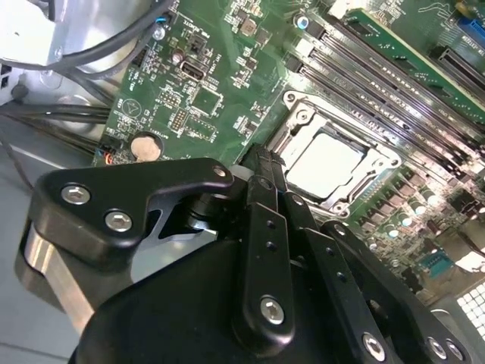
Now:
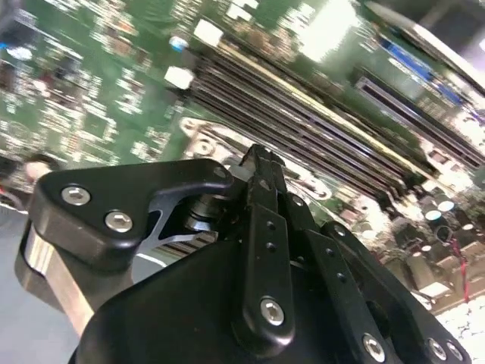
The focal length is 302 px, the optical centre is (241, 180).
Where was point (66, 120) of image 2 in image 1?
[179, 96]
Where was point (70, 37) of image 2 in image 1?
[204, 19]
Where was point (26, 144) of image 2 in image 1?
[134, 121]
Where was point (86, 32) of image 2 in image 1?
[219, 15]
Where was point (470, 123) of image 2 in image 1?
out of view
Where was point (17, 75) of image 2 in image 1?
[148, 54]
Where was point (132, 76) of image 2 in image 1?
[249, 54]
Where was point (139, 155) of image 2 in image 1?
[239, 128]
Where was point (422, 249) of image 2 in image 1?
[479, 211]
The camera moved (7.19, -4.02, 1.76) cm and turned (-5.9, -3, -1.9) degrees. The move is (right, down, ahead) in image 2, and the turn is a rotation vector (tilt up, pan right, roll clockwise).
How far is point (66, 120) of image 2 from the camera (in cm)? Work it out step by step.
Same point in image 1: (179, 96)
Lens distortion: small
Without the rotation = (179, 96) rotated by (5.9, 3, 1.9) degrees = (197, 61)
Parallax in x = 197 - 66 = 131 px
Pixels from centre = 197 - 241 = -44 px
Depth = (focal length · move right - pixels from centre · move ahead) / parallax = (302 · 7.19 - (-44) · 1.76) / 131 = (2171.38 - (-77.44)) / 131 = 2248.82 / 131 = 17.2 cm
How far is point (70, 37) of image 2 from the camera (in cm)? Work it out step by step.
Same point in image 1: (204, 19)
Lens distortion: small
Without the rotation = (204, 19) rotated by (5.9, 3, 1.9) degrees = (224, -23)
Parallax in x = 224 - 70 = 154 px
Pixels from centre = 224 - 241 = -17 px
Depth = (focal length · move right - pixels from centre · move ahead) / parallax = (302 · 7.19 - (-17) · 1.76) / 154 = (2171.38 - (-29.92)) / 154 = 2201.3 / 154 = 14.3 cm
